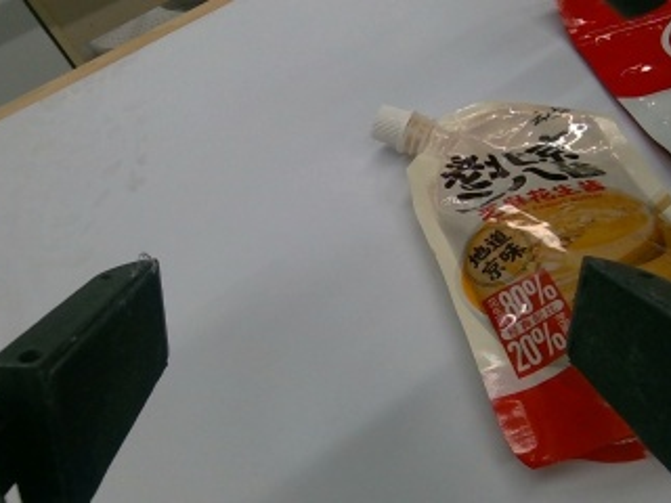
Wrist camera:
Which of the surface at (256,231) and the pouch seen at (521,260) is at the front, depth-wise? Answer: the pouch seen at (521,260)
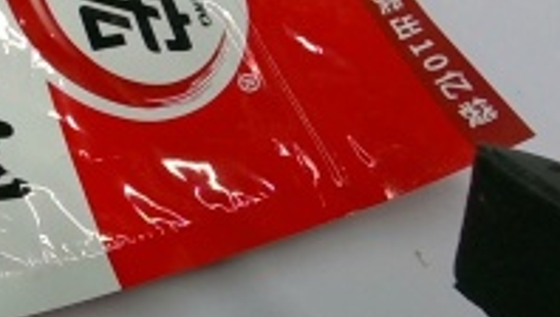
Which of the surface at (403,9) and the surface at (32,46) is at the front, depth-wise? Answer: the surface at (32,46)
